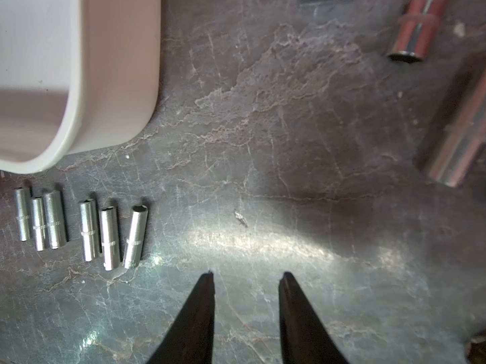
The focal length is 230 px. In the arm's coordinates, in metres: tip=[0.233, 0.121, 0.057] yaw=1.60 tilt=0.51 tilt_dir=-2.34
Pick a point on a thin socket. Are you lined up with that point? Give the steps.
Thin socket: at (140, 210)
Where the gripper would land: (272, 238)
Error right in the image ≈ -0.096 m
Error up in the image ≈ 0.008 m
Image right, in the arm's axes = (cos(yaw), sin(yaw)) = (cos(1.60), sin(1.60)) = (-0.029, 1.000)
Image up, in the arm's axes = (-sin(yaw), cos(yaw)) = (-1.000, -0.029)
Move = error right × image right + error up × image up = -0.096 × (-0.029, 1.000) + 0.008 × (-1.000, -0.029) = (-0.005, -0.096) m
New position = tip + move = (0.233, 0.121) + (-0.005, -0.096) = (0.228, 0.025) m
Distance to move = √((-0.005)² + (-0.096)²) = 0.096 m
Lined up (within 0.02 m)? 0.096 ≥ 0.02, so no
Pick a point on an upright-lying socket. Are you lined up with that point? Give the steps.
Upright-lying socket: at (109, 212)
Where the gripper would land: (272, 238)
Error right in the image ≈ -0.127 m
Error up in the image ≈ 0.003 m
Image right, in the arm's axes = (cos(yaw), sin(yaw)) = (cos(1.60), sin(1.60)) = (-0.029, 1.000)
Image up, in the arm's axes = (-sin(yaw), cos(yaw)) = (-1.000, -0.029)
Move = error right × image right + error up × image up = -0.127 × (-0.029, 1.000) + 0.003 × (-1.000, -0.029) = (0.001, -0.127) m
New position = tip + move = (0.233, 0.121) + (0.001, -0.127) = (0.234, -0.006) m
Distance to move = √(0.001² + (-0.127)²) = 0.127 m
Lined up (within 0.02 m)? 0.127 ≥ 0.02, so no
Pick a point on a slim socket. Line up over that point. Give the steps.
Slim socket: at (22, 192)
Where the gripper would land: (272, 238)
Error right in the image ≈ -0.244 m
Error up in the image ≈ 0.005 m
Image right, in the arm's axes = (cos(yaw), sin(yaw)) = (cos(1.60), sin(1.60)) = (-0.029, 1.000)
Image up, in the arm's axes = (-sin(yaw), cos(yaw)) = (-1.000, -0.029)
Move = error right × image right + error up × image up = -0.244 × (-0.029, 1.000) + 0.005 × (-1.000, -0.029) = (0.002, -0.244) m
New position = tip + move = (0.233, 0.121) + (0.002, -0.244) = (0.235, -0.123) m
Distance to move = √(0.002² + (-0.244)²) = 0.244 m
Lined up before moving (within 0.02 m)? 0.244 ≥ 0.02, so no
